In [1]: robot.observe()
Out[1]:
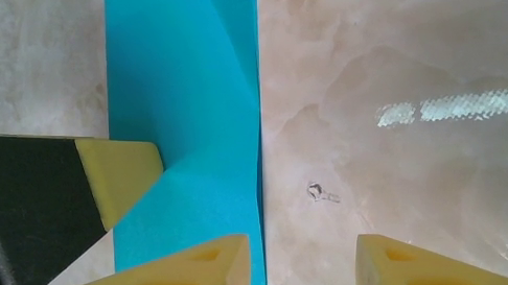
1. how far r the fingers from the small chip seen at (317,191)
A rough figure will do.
54 mm
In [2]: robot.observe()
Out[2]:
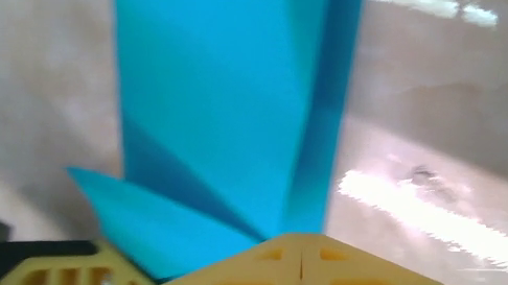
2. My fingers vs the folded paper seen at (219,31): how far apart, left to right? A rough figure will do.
Left by 28 mm
